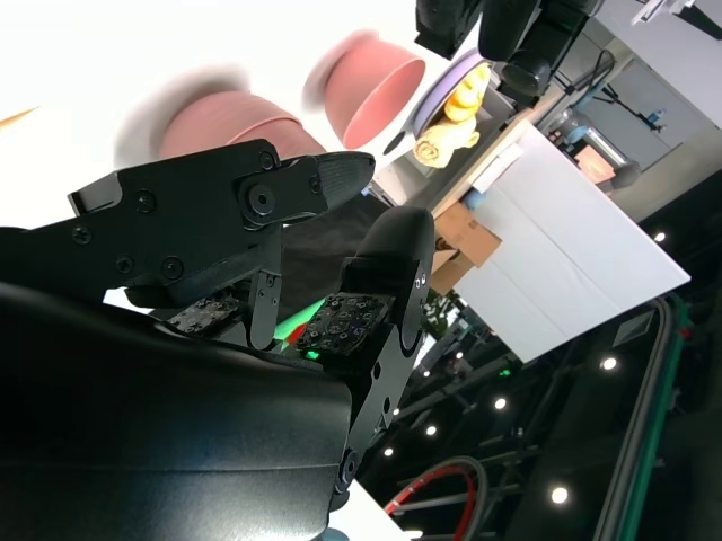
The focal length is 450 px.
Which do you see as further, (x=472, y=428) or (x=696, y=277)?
(x=472, y=428)

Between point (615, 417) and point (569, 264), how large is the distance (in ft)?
7.60

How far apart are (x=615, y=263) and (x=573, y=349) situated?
3165 millimetres

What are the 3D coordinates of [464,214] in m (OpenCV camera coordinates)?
(0.492, -0.287, 2.186)

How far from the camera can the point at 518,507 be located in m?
3.97

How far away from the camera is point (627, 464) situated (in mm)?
2983

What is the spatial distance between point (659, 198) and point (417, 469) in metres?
4.10

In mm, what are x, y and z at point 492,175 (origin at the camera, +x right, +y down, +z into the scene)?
(588, -448, 2031)

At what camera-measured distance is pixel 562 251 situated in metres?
2.18

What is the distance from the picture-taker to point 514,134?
1795 millimetres

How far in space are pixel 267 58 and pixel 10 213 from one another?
0.689 feet

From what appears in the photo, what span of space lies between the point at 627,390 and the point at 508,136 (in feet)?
10.52

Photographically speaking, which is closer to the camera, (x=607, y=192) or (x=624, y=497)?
(x=607, y=192)

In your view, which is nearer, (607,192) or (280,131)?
(280,131)

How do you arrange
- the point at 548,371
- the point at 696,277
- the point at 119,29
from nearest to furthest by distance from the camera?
the point at 119,29, the point at 696,277, the point at 548,371

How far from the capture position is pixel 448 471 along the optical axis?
16.332 feet

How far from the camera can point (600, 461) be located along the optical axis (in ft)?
11.74

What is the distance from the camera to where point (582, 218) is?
2.05 m

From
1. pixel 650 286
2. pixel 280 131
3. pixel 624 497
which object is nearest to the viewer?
pixel 280 131

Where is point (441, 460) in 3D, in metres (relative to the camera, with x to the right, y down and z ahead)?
(0.960, 2.315, 5.467)

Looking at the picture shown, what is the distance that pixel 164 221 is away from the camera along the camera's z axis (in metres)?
0.08

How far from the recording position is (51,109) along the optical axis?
0.24 m

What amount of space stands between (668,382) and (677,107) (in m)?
2.10
